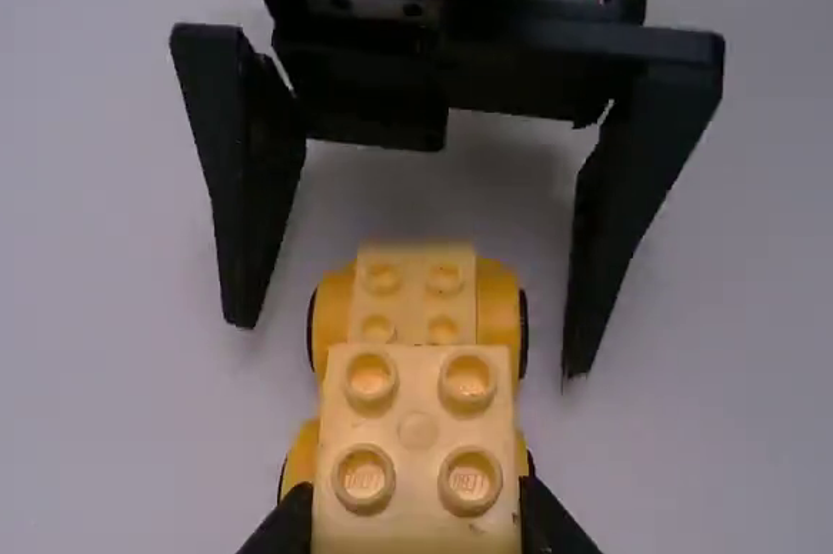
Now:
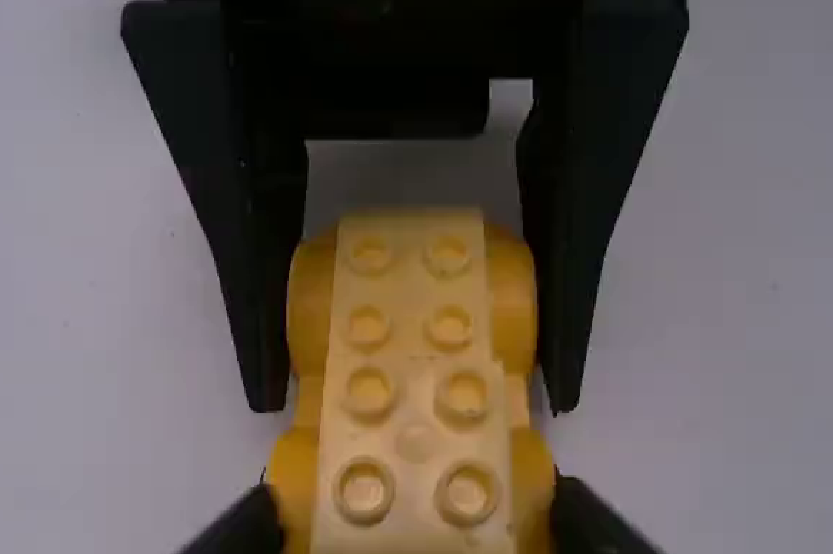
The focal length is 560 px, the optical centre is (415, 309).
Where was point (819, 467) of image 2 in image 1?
[814, 488]
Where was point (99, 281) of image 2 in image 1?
[208, 278]
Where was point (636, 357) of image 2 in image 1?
[653, 378]
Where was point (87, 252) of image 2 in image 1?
[201, 254]
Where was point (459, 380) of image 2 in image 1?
moved
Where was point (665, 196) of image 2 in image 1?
[692, 244]
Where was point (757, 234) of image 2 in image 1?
[775, 283]
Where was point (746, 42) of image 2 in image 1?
[781, 117]
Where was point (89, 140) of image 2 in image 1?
hidden
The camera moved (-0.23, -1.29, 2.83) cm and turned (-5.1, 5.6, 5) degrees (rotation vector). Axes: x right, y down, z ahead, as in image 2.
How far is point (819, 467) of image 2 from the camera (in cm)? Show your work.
Match in image 1: (814, 488)
Lens distortion: small
Corrected for the turn = (814, 488) rotated by (5.1, -5.6, -5) degrees = (740, 395)
Disparity in x = 740 − 819 = -79 px
Pixels from centre = 740 − 415 = 325 px
Depth = (focal length × move right − pixels from centre × move ahead) / disparity = (560 × (-0.23) − 325 × 2.83) / (-79) = (-128.8 − 919.75) / (-79) = -1048.55 / (-79) = 13.3 cm
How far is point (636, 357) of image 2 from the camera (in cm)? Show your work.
Match in image 1: (653, 378)
Lens distortion: small
Corrected for the turn = (653, 378) rotated by (5.1, -5.6, -5) degrees = (592, 309)
Disparity in y = 309 − 357 = -48 px
Pixels from centre = 309 − 309 = 0 px
Depth = (focal length × move down − pixels from centre × move ahead) / disparity = (560 × (-1.29) − 0 × 2.83) / (-48) = (-722.4 − 0) / (-48) = -722.4 / (-48) = 15.0 cm
